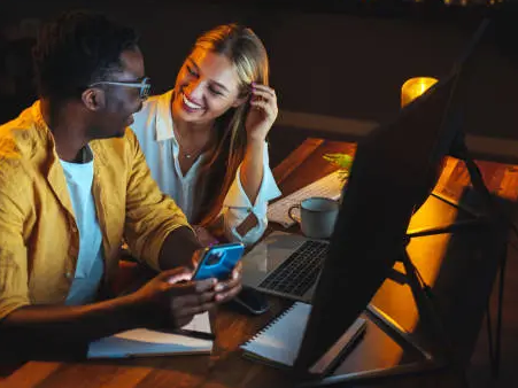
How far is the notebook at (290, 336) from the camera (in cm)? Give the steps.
Edge pixels: (240, 348), (365, 319)
Actual size across the line of sight ≈ 22.7 cm
Size in the image = √((365 - 240)² + (348 - 319)²) = 128 px
Focal length ≈ 850 px
Distance = focal length × actual size / size in the image = 850 × 22.7 / 128 = 150.7 cm
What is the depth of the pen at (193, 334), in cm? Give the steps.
Edge pixels: (173, 331), (215, 337)
Actual size across the line of sight ≈ 7.6 cm
Size in the image = √((215 - 173)² + (337 - 331)²) = 42 px
Distance = focal length × actual size / size in the image = 850 × 7.6 / 42 = 153.8 cm
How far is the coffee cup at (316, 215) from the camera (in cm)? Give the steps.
Edge pixels: (287, 214), (338, 214)
Actual size across the line of sight ≈ 11.8 cm
Size in the image = 338 - 287 = 51 px
Distance = focal length × actual size / size in the image = 850 × 11.8 / 51 = 196.7 cm
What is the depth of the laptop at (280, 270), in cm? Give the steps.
Edge pixels: (243, 257), (320, 274)
Actual size across the line of sight ≈ 17.1 cm
Size in the image = √((320 - 243)² + (274 - 257)²) = 79 px
Distance = focal length × actual size / size in the image = 850 × 17.1 / 79 = 184.0 cm
